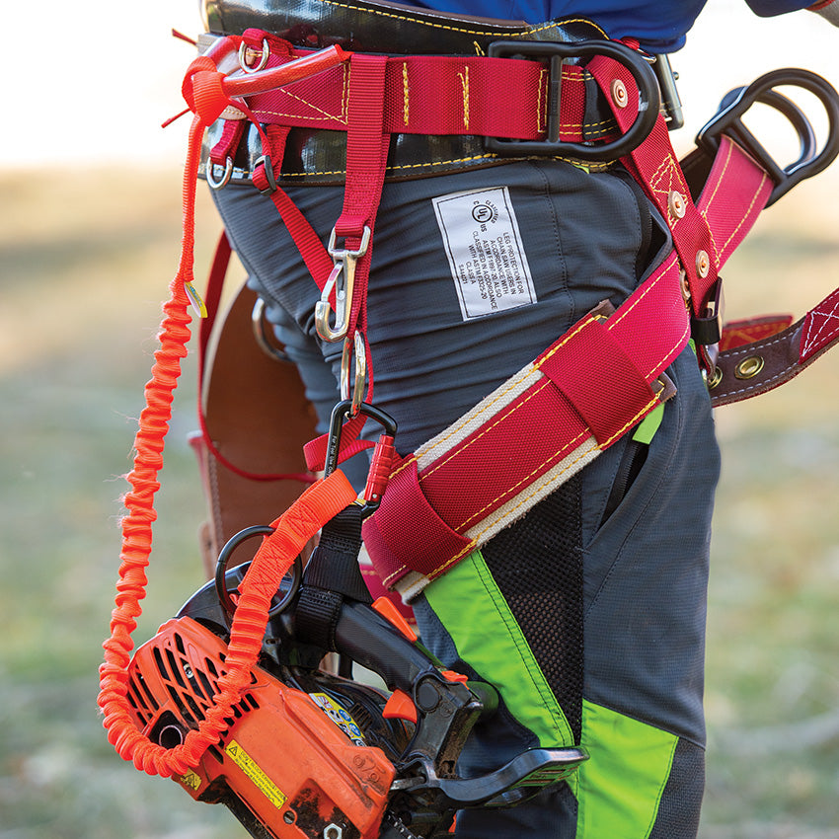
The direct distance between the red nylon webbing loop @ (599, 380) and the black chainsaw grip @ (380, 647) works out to 220 mm.
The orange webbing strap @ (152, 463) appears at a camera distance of 927 mm.
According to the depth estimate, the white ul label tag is 900 mm from the camera.
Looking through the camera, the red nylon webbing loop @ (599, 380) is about 908 mm away.
